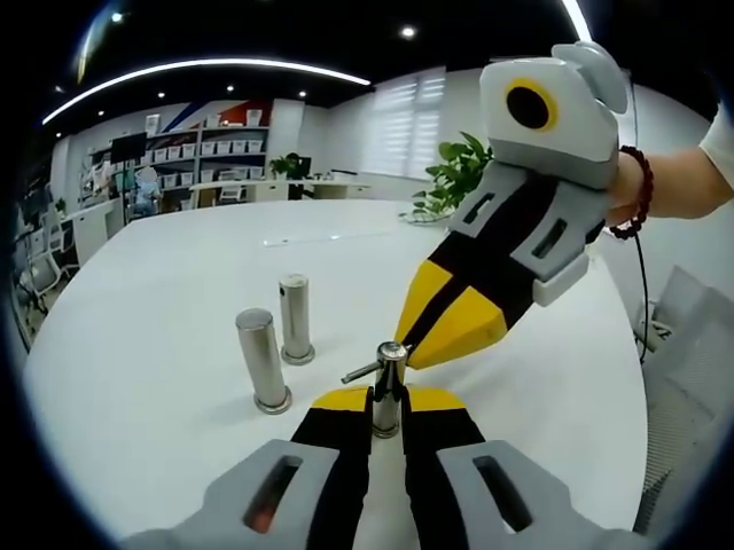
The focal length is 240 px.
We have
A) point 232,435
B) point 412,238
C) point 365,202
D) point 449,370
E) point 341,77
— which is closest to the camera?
point 232,435

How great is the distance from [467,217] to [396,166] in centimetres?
370.7

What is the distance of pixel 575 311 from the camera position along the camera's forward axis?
0.316m

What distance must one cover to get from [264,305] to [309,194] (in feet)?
14.238

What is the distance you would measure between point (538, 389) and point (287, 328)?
21.0cm

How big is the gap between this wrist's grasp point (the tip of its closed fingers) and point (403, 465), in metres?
0.047

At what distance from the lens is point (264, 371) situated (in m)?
0.113

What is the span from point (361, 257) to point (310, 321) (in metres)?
0.198

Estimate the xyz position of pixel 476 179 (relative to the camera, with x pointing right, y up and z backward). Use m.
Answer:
(0.311, 0.333, -0.716)

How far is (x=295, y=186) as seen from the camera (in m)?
3.443

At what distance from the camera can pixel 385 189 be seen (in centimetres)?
366.7

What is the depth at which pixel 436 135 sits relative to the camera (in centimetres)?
277.2

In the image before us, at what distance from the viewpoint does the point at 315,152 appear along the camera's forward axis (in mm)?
4865

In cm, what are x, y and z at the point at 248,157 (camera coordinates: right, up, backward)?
(-276.2, 250.9, -396.8)

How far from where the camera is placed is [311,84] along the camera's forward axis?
3741mm

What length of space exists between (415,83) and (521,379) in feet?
13.422

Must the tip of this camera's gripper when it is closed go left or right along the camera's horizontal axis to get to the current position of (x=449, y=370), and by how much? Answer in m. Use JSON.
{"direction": "right", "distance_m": 0.050}

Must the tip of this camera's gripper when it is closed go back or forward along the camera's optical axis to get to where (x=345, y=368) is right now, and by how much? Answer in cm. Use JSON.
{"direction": "forward", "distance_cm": 5.8}

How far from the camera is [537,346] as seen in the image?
220 mm

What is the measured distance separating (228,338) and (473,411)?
203 mm

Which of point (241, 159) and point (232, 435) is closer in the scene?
point (232, 435)

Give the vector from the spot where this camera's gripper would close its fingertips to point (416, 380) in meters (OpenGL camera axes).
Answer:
(0.022, -0.017, -0.054)

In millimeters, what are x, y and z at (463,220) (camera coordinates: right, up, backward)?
(44, 32, -125)

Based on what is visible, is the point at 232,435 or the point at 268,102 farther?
the point at 268,102

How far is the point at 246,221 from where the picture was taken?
21.70 inches

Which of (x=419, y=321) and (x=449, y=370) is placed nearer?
(x=419, y=321)

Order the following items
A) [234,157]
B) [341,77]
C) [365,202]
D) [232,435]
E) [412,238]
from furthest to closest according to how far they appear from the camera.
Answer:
[234,157] → [341,77] → [365,202] → [412,238] → [232,435]
